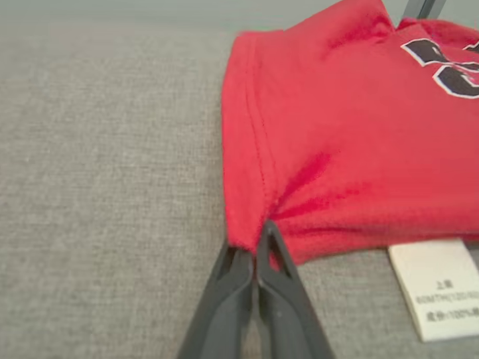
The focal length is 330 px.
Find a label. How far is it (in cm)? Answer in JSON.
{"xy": [434, 265], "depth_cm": 10.7}
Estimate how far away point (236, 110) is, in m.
0.147
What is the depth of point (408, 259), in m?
0.109
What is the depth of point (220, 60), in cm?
20.4
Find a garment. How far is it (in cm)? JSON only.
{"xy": [416, 131], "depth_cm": 15.5}
